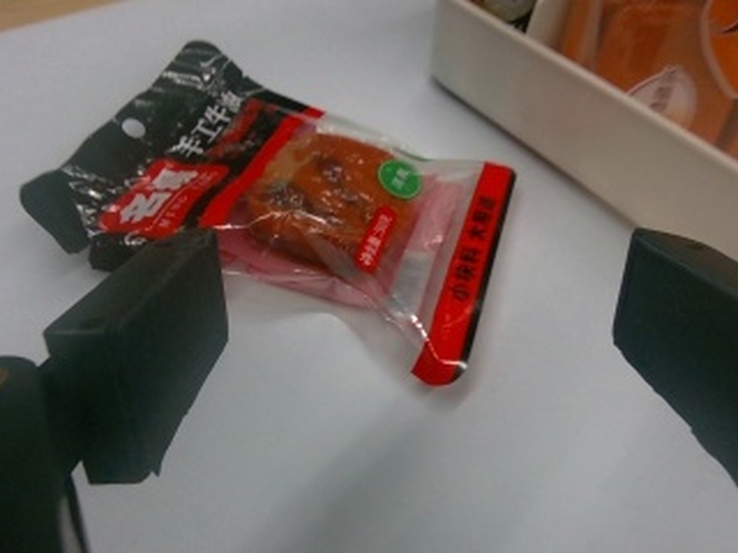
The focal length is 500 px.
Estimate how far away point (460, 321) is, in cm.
16.0
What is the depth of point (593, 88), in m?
0.187
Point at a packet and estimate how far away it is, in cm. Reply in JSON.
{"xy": [358, 224], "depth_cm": 17.0}
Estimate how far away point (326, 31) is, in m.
0.283
